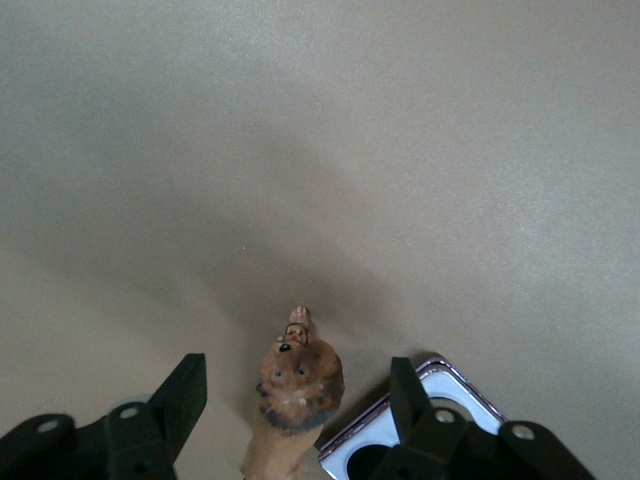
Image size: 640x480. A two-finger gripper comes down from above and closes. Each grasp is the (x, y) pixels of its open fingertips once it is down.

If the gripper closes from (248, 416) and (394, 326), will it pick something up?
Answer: Yes

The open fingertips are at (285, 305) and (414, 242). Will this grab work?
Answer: No

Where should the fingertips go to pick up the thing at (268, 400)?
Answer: [[248, 337], [372, 383]]

